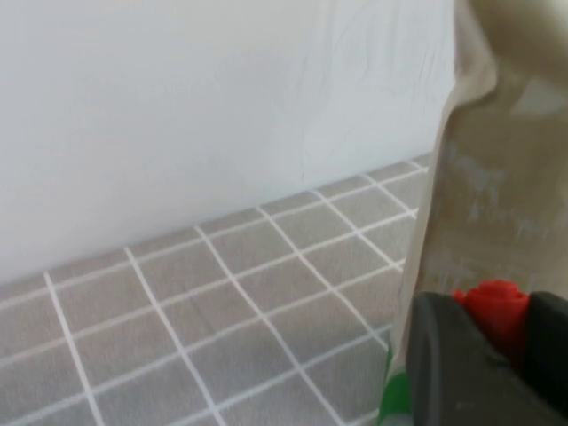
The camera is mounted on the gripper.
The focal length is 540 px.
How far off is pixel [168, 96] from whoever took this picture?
Around 31.5 cm.
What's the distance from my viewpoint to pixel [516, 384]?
Around 7.3 cm.
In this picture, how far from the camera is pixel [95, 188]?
Around 32.1 cm.
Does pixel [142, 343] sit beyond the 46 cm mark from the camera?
No.
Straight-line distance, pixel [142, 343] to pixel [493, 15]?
Around 22.7 cm.
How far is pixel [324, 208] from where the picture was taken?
Around 39.0 cm.
